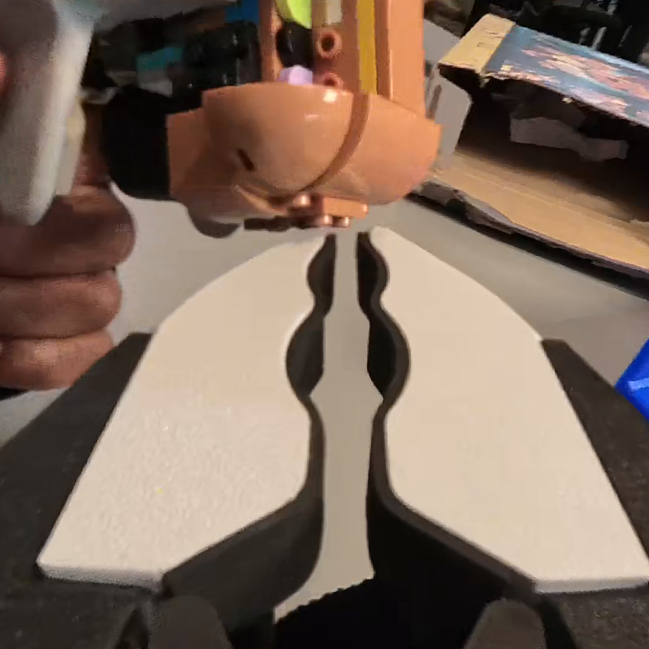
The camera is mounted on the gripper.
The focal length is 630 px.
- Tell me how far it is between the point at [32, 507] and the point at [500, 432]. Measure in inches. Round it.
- Straight line: 2 in.
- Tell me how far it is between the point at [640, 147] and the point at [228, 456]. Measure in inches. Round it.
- Straight line: 25 in.
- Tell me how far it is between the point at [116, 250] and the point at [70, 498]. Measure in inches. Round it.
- Straight line: 5 in.
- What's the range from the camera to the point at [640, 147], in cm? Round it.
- I'd estimate 58 cm.
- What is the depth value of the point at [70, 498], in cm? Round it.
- Estimated at 7 cm.
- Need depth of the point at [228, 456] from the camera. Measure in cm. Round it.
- Around 8 cm.
